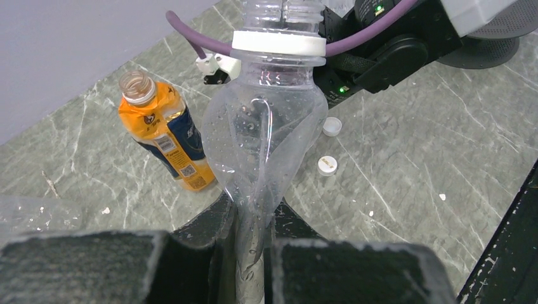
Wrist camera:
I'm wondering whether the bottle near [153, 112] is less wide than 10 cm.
Yes.

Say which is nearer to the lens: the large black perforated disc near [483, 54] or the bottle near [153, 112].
The bottle.

